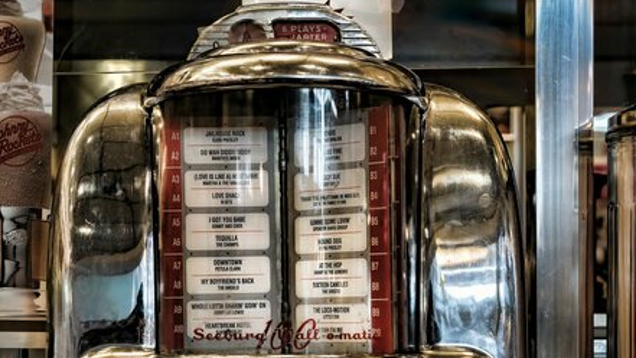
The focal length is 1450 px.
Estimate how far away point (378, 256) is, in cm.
95.4
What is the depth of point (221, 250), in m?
0.965
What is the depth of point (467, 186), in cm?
100.2
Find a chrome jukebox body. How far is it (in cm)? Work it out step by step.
Position in the image: (287, 274)
Endpoints: (54, 257), (521, 296)
Size in pixels = √((521 - 54)² + (296 - 257)²) = 469 px
Physical size ≈ 31.1 cm
Depth = focal length × physical size / size in pixels = 1450 × 31.1 / 469 = 96.2 cm
